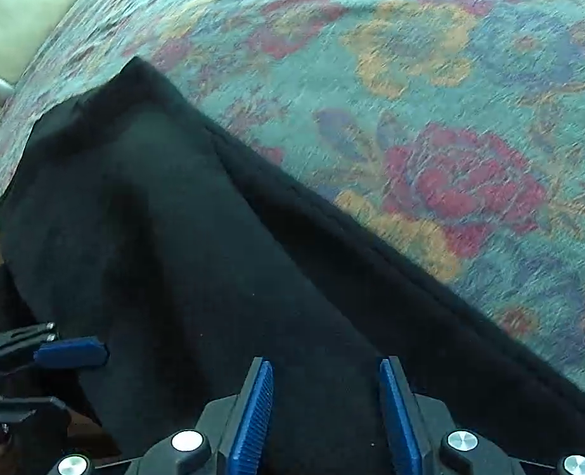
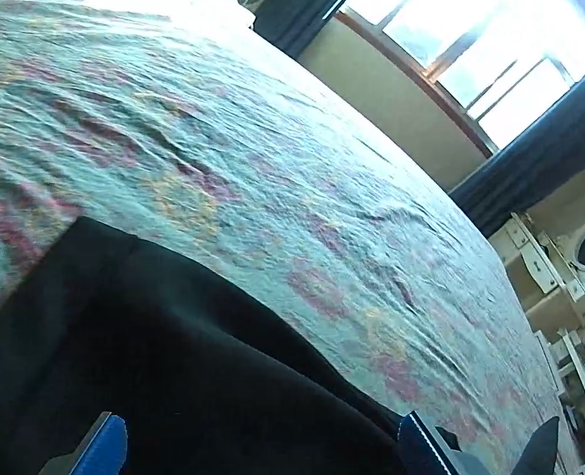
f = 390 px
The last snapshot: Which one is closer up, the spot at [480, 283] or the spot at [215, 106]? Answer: the spot at [215, 106]
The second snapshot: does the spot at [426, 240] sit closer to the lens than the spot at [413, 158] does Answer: yes
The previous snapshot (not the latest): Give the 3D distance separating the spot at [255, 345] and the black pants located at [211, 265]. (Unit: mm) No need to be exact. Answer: 48 mm
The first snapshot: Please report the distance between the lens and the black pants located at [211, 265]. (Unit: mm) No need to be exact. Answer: 186 mm
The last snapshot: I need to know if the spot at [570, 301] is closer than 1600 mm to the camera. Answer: no
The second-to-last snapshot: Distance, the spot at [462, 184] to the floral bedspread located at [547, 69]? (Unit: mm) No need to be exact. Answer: 75 mm
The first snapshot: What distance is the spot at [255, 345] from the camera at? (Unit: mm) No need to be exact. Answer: 159 mm
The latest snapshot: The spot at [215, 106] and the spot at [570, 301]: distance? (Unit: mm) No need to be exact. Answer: 2598 mm
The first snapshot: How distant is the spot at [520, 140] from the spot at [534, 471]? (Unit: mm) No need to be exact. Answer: 128 mm
